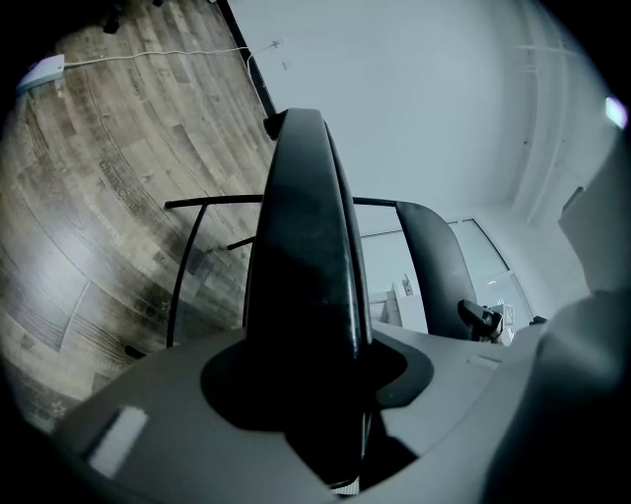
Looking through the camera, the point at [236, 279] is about 25.3 inches away.
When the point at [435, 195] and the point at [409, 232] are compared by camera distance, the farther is the point at [435, 195].
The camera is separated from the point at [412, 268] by 55.3 inches.
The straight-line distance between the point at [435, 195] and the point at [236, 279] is 88.9 inches.
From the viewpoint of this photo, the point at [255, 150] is 35.9 inches away.
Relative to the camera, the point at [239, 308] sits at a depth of 24.4 inches.
